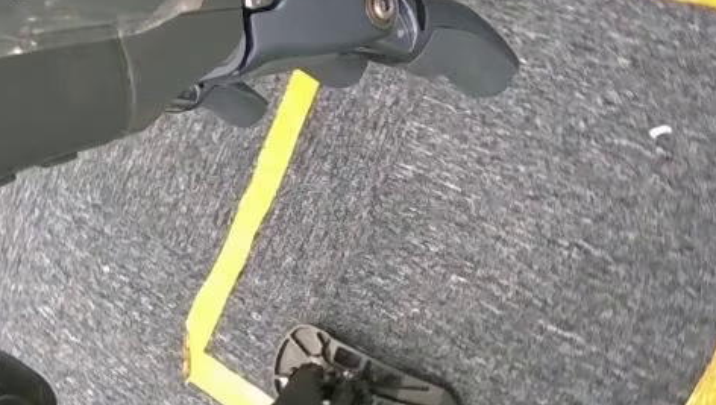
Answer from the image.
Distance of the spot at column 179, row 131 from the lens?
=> Roughly 909 mm from the viewpoint.
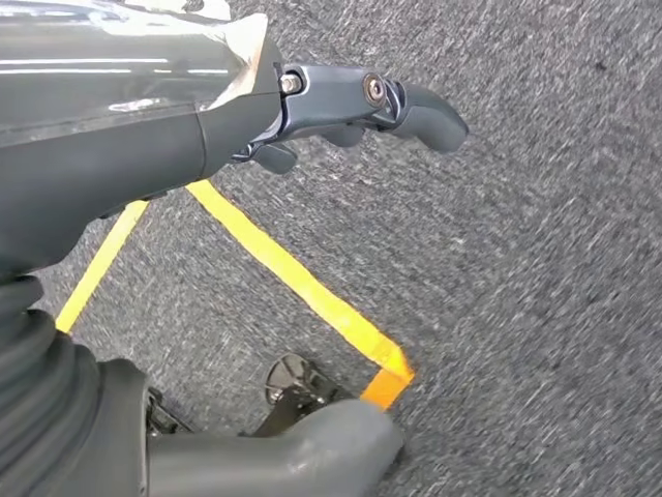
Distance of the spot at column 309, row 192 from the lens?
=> Roughly 675 mm from the viewpoint.
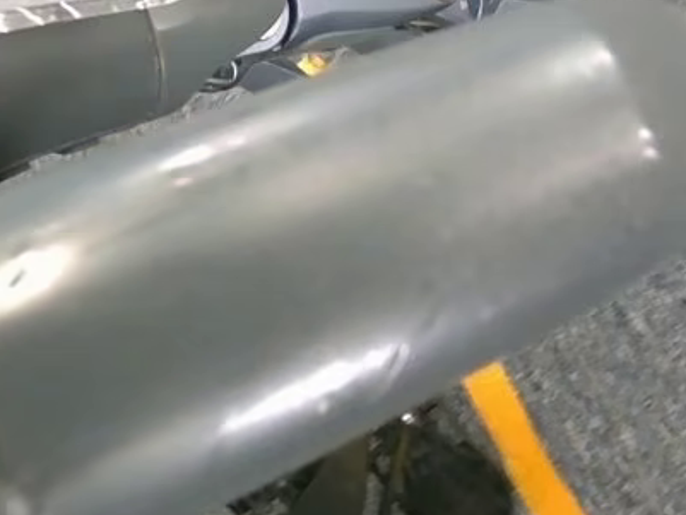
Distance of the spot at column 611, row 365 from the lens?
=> Roughly 684 mm from the viewpoint.
